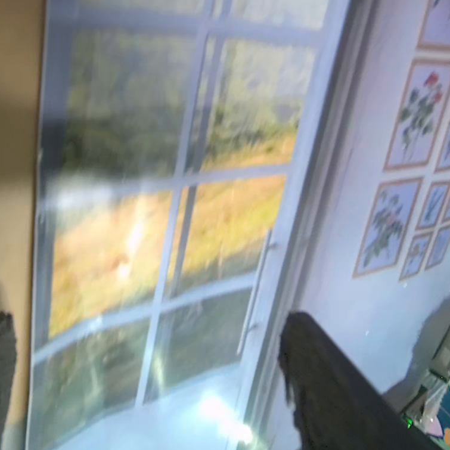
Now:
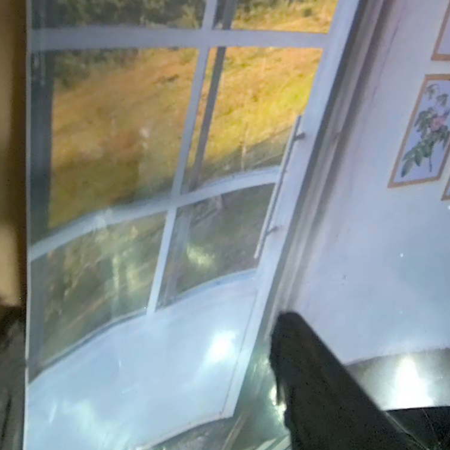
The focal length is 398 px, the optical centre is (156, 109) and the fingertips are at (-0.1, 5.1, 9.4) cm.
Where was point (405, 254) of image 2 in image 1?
[370, 332]
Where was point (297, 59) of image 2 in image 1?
[263, 185]
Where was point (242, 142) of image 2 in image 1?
[217, 255]
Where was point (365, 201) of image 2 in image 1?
[333, 292]
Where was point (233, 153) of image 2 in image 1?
[210, 265]
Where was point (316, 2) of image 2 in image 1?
[276, 141]
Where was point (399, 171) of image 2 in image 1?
[361, 263]
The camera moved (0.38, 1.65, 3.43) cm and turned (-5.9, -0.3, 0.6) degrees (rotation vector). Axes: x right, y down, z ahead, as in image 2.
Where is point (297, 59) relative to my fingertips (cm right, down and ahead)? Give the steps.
Match in image 1: (263, 185)
Lens distortion: small, but non-square pixels can throw off triangulation
Depth by eye ≈ 9.9 cm
Right of the camera = (x - centre x) · depth / focal length = (297 - 156) · 9.9 / 398 = 3.5 cm
Down from the camera = (y - centre y) · depth / focal length = (59 - 109) · 9.9 / 398 = -1.2 cm
Offset = (right, down, depth) - fingertips = (3.5, -1.2, 9.9) - (-0.1, 5.1, 9.4) = (3.6, -6.3, 0.5) cm
Would closing now pinch that exact spot? no
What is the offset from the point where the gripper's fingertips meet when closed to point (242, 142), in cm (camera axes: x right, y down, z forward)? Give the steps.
Match in image 1: (217, 255)
Lens distortion: small, but non-square pixels can throw off triangulation
Depth by eye ≈ 10.2 cm
Right of the camera = (x - centre x) · depth / focal length = (242 - 156) · 10.2 / 398 = 2.2 cm
Down from the camera = (y - centre y) · depth / focal length = (142 - 109) · 10.2 / 398 = 0.8 cm
Offset = (right, down, depth) - fingertips = (2.2, 0.8, 10.2) - (-0.1, 5.1, 9.4) = (2.3, -4.3, 0.8) cm
Would closing now pinch that exact spot? no
